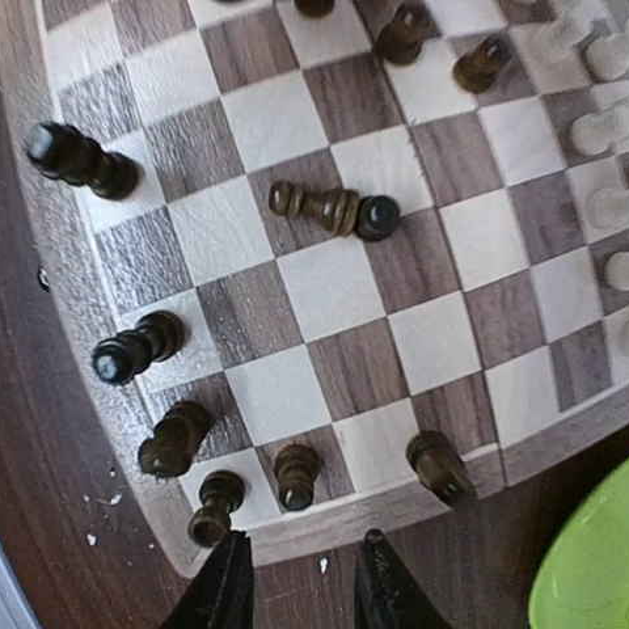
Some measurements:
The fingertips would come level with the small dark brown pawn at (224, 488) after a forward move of 0.05 meters.
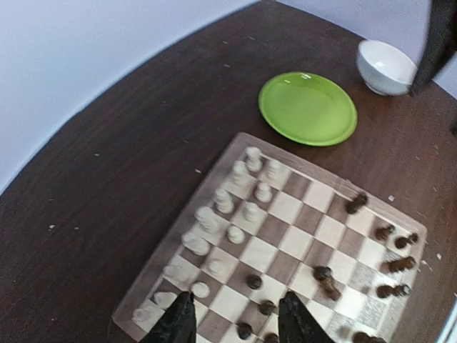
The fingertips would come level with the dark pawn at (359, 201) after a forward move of 0.14 meters.
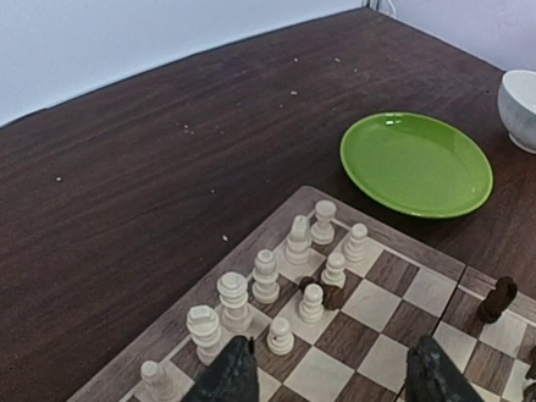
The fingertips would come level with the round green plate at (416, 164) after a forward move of 0.29 meters.
